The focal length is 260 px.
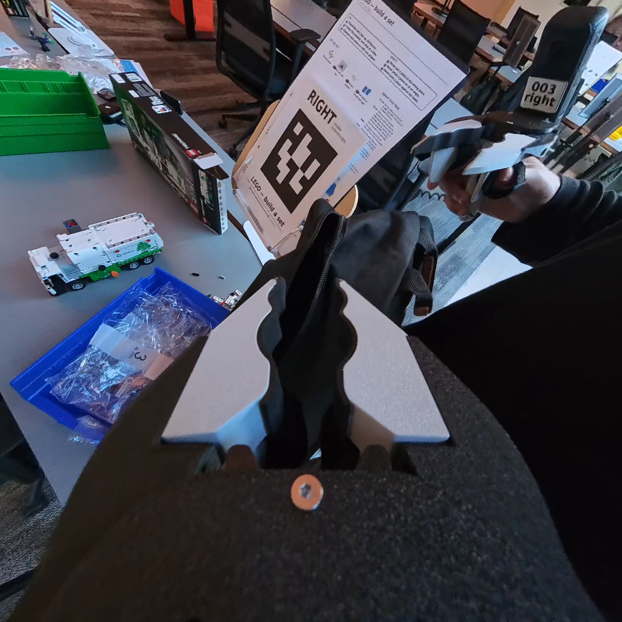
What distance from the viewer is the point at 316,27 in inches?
71.82

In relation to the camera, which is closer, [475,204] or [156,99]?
[475,204]

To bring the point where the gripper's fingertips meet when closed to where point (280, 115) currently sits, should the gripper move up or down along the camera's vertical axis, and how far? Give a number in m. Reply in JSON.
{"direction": "up", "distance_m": 0.413}

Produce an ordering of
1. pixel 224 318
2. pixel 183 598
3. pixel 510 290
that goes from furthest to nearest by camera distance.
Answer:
pixel 224 318 > pixel 510 290 > pixel 183 598

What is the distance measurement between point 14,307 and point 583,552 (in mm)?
853

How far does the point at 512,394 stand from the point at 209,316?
0.520 m

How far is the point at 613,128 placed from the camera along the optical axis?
7.179 ft

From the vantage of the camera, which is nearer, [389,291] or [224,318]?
[389,291]

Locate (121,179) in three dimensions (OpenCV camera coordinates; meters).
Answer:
(-0.539, -0.374, 0.742)

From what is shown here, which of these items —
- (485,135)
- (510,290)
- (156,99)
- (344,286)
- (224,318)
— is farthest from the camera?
(156,99)

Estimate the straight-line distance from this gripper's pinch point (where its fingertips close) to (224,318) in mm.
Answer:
439

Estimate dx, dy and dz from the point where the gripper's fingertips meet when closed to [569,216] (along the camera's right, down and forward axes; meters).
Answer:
(0.309, -0.099, 0.160)

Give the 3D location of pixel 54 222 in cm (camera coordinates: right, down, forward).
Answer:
(-61.7, -21.4, 62.8)

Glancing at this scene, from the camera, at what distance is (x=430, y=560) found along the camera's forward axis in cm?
4.2

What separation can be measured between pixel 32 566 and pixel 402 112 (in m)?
1.602

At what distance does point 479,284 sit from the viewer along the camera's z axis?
2117 millimetres

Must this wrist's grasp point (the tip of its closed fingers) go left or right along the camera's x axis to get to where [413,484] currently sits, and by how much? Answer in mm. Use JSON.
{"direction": "right", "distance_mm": 20}

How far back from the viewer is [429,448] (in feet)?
0.201

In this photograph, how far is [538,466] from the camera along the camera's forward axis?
0.189 metres

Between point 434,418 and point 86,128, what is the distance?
1.053 m

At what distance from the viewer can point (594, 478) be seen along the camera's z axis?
0.165m

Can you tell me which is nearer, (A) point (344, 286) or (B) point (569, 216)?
(A) point (344, 286)

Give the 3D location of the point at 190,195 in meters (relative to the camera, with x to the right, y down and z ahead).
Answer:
(-0.323, -0.308, 0.697)

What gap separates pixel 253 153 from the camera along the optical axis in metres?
0.623

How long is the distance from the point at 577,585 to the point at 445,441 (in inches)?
1.04

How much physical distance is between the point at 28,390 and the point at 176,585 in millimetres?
570

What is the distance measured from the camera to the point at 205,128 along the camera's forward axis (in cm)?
211.5
